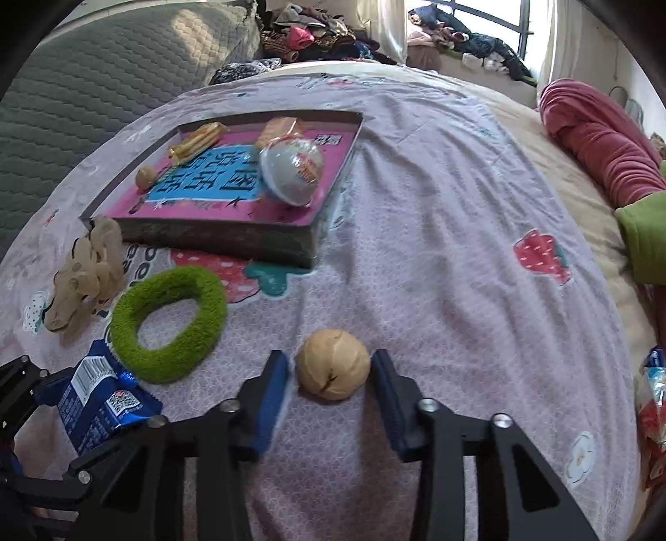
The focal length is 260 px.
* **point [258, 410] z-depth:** 7.6 centimetres
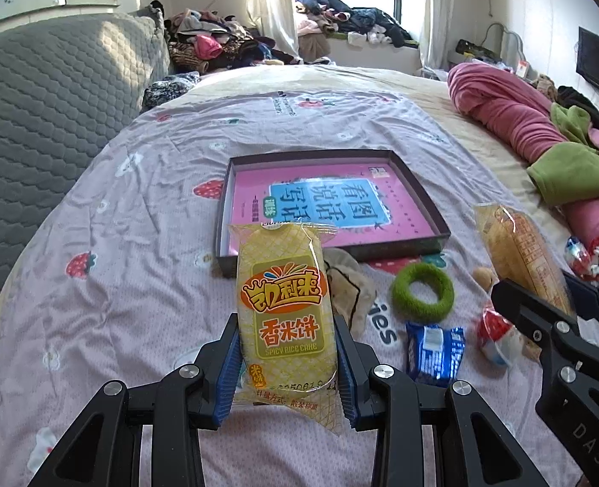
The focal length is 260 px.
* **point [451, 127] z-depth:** 67.4 centimetres
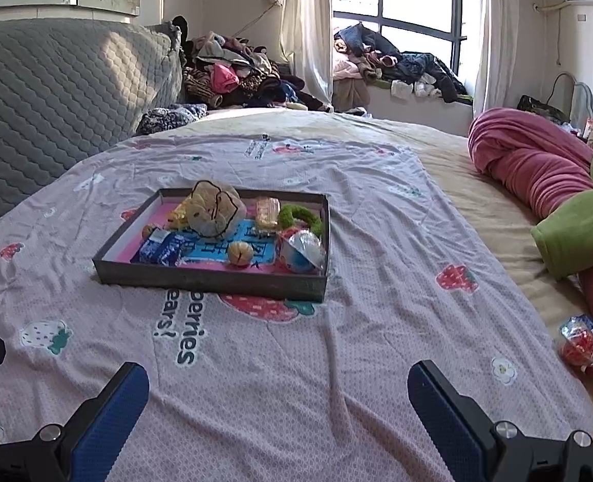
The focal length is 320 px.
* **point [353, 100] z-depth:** 257.2 centimetres
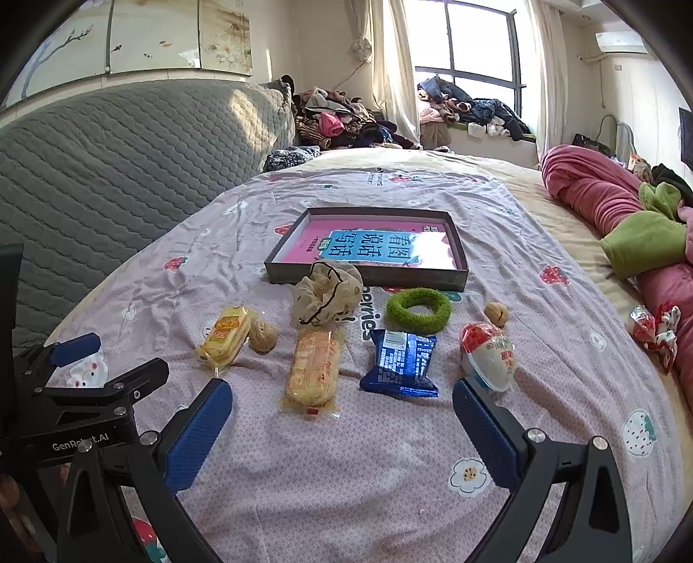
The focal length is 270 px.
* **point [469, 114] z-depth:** 207.6 centimetres
